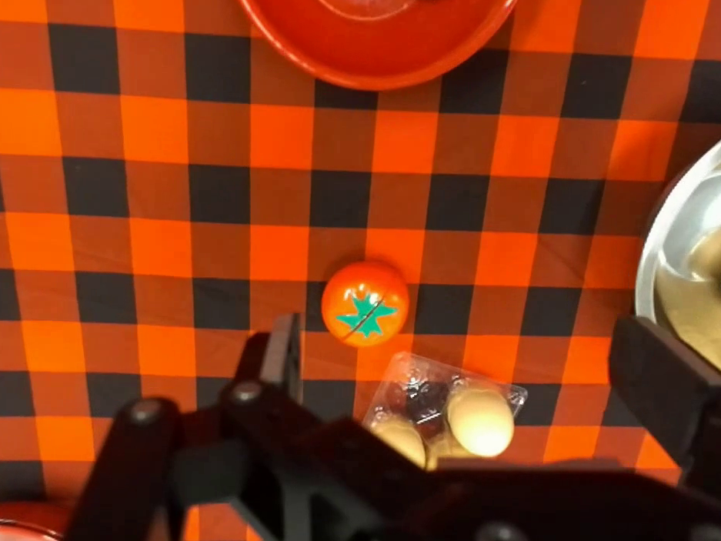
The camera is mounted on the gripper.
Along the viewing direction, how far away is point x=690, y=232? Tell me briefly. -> Somewhere near 41.2 centimetres.
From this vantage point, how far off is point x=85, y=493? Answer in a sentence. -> The depth is 8.7 centimetres.
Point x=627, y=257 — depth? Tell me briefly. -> 41.6 centimetres, roughly.
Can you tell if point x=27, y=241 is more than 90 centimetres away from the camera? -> no
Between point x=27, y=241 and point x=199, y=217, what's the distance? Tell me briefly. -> About 12.3 centimetres.
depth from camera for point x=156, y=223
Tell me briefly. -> Looks like 38.7 centimetres.
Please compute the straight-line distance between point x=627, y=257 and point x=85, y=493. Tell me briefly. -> approx 40.8 centimetres
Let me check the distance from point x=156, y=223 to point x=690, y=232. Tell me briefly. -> Best guess: 37.9 centimetres.
